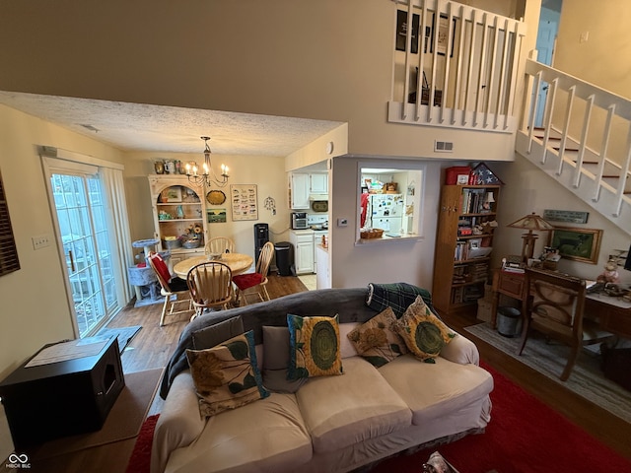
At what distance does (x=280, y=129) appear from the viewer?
2.65m

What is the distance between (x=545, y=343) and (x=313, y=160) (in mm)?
3465

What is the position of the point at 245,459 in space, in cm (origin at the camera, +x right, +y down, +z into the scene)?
(-33, 103, 114)

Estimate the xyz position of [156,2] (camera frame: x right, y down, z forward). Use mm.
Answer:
(-1115, -1640, 1731)

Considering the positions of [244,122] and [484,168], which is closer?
[244,122]

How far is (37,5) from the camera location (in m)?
1.57

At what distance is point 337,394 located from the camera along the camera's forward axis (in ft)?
4.98

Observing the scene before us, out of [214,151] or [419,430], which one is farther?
[214,151]

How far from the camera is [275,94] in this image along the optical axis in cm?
208

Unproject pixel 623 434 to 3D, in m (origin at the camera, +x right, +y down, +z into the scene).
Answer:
(2.13, 1.36, 1.71)

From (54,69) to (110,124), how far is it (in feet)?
2.91

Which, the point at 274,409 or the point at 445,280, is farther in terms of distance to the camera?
the point at 445,280

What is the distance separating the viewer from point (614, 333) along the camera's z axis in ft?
6.76

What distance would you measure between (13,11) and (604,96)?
478 centimetres

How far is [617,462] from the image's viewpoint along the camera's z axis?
1.52 metres

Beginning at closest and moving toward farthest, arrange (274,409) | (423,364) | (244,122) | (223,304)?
1. (274,409)
2. (423,364)
3. (244,122)
4. (223,304)

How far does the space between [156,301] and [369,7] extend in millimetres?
4544

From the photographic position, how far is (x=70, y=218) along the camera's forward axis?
2758 mm

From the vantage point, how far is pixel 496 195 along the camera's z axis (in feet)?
11.2

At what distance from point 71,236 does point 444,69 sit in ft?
14.8

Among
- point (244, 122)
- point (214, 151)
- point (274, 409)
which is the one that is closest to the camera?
point (274, 409)

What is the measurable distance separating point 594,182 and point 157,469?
13.5ft

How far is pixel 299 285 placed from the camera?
456 centimetres
